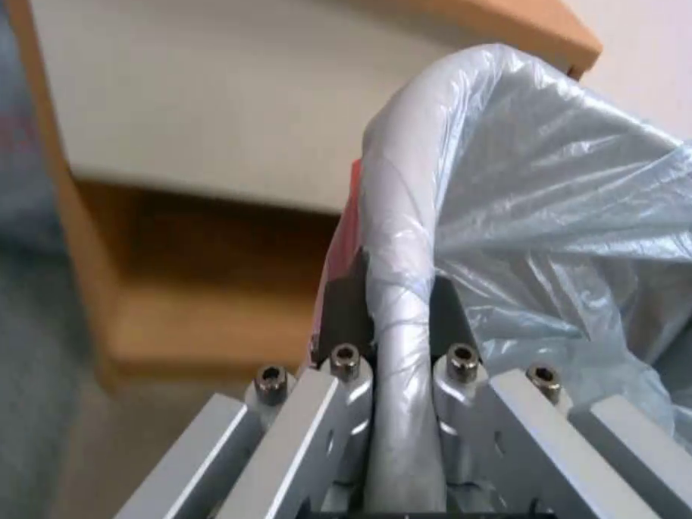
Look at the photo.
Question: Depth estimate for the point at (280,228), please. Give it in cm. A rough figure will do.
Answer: 57 cm

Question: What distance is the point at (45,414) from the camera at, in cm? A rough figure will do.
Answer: 41 cm

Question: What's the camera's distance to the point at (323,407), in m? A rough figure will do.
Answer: 0.08 m

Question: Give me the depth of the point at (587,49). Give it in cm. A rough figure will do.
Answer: 26 cm

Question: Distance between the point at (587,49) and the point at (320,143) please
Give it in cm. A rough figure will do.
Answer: 20 cm

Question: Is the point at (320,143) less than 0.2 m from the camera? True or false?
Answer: false

